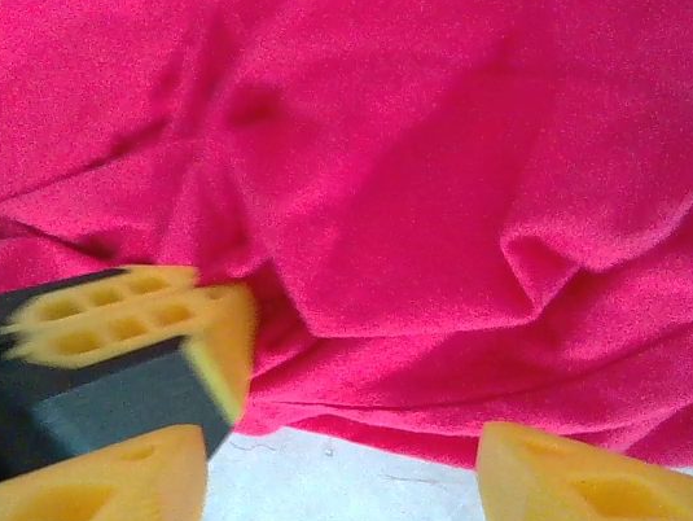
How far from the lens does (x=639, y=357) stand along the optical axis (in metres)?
0.132

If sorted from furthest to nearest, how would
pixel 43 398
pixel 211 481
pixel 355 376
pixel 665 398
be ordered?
pixel 211 481
pixel 355 376
pixel 665 398
pixel 43 398

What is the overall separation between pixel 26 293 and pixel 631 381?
166 mm

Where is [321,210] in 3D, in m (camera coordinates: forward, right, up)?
(0.130, -0.006, 0.013)

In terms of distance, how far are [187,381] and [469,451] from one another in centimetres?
11.3

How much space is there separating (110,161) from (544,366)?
0.218 metres

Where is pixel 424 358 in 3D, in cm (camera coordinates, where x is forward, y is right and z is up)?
(15.8, 2.4, -3.0)

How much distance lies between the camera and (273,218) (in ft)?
0.431

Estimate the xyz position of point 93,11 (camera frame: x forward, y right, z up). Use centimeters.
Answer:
(23.5, -11.9, 11.8)

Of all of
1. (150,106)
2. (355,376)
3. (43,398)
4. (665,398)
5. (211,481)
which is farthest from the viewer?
(211,481)

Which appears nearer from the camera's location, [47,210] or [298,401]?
[298,401]

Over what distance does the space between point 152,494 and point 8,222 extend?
0.939 feet

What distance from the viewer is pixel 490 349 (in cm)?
15.2

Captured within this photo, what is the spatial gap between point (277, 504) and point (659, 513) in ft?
0.858

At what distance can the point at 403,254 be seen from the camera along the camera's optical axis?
0.127 m

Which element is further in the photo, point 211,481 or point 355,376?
point 211,481

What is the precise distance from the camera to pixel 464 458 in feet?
0.629

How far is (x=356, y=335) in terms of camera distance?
0.131m

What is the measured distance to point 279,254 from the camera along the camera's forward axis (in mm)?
131

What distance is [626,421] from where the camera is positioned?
0.135m

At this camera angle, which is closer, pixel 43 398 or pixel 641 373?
pixel 43 398

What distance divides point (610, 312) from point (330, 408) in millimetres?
90

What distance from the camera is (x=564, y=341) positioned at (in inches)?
5.44
